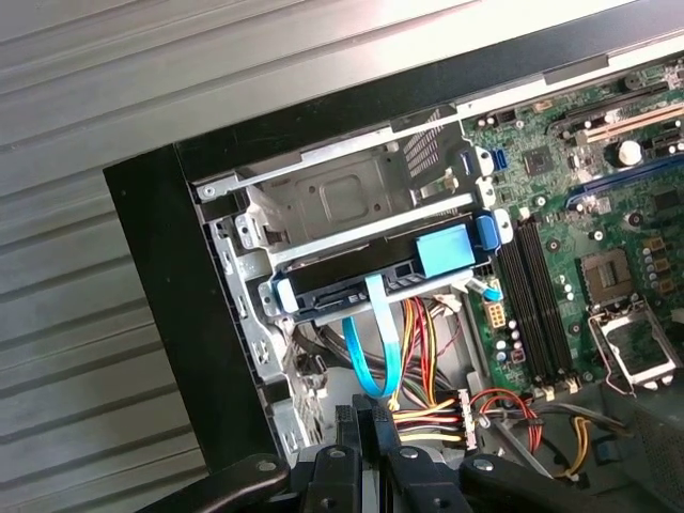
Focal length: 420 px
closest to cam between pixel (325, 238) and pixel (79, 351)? pixel (325, 238)
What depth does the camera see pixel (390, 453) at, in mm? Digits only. 112
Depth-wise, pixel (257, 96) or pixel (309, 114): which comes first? pixel (309, 114)
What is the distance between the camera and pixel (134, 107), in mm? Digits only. 359
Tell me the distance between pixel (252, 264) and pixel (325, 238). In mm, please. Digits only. 39
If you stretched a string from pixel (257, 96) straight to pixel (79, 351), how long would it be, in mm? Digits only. 272
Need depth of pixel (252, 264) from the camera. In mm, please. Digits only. 215
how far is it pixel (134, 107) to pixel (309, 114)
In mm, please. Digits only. 244
